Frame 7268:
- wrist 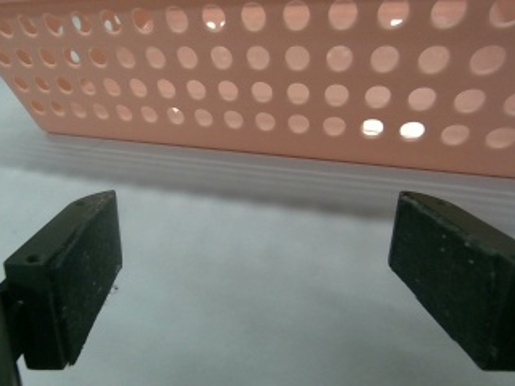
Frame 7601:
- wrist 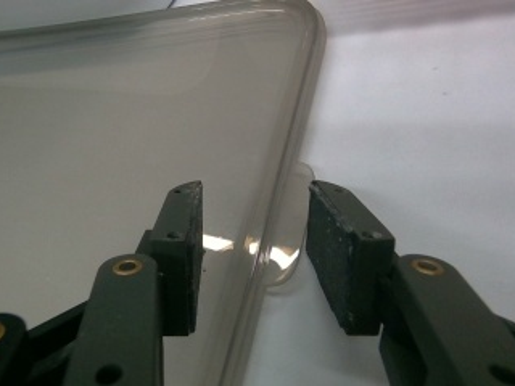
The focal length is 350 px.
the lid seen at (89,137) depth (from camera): 6.9 inches.
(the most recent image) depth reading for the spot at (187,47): 7.5 inches.
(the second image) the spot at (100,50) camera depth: 8.5 inches.
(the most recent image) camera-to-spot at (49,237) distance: 5.7 inches.
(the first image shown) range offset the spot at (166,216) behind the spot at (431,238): 2.9 inches.
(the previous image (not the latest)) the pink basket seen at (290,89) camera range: 5.6 inches.
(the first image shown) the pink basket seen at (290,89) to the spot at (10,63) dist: 5.7 inches.
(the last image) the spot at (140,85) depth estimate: 7.3 inches.
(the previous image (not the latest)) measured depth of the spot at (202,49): 5.4 inches.
